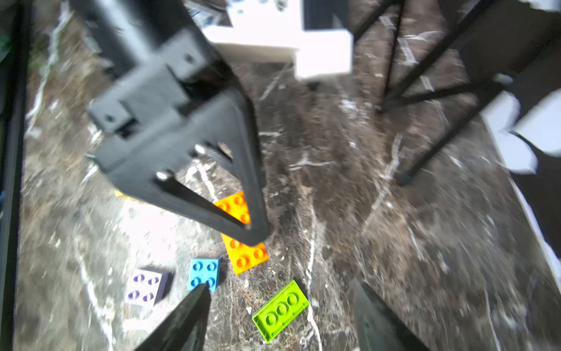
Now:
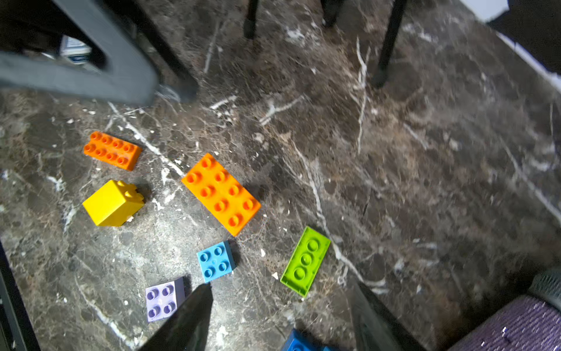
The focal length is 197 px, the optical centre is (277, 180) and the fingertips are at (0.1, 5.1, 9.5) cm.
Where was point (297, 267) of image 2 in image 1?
[271, 313]
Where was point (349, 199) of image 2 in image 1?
[338, 272]
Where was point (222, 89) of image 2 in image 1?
[270, 122]
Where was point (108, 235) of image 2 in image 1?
[120, 203]
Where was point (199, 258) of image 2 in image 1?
[191, 264]
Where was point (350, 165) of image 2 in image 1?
[351, 241]
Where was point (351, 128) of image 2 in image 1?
[364, 210]
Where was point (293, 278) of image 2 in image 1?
[264, 320]
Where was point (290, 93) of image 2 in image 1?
[325, 154]
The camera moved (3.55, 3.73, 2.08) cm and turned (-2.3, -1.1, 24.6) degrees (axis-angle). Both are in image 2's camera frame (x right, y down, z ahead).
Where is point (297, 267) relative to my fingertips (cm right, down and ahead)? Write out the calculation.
Match in image 1: (271, 313)
Lens distortion: small, but non-square pixels can throw off triangulation
Depth: about 22.3 cm
Right of the camera: about 2.3 cm
Down from the camera: about 9.2 cm
Offset = (right, down, depth) - fingertips = (2.3, 9.2, 22.3) - (0.1, 5.1, 9.5) = (2.2, 4.1, 12.8) cm
If I closed now, would that point be between the fingertips? no
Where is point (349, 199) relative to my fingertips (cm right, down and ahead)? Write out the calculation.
Match in image 1: (338, 272)
Lens distortion: small, but non-square pixels can throw off triangulation
Depth: about 24.8 cm
Right of the camera = (x - centre x) * depth / focal length = (349 - 277) * 24.8 / 197 = 9.1 cm
Down from the camera = (y - centre y) * depth / focal length = (199 - 180) * 24.8 / 197 = 2.4 cm
Offset = (right, down, depth) - fingertips = (9.1, 2.4, 24.8) - (0.1, 5.1, 9.5) = (9.0, -2.7, 15.3) cm
If I closed now, would that point be between the fingertips? no
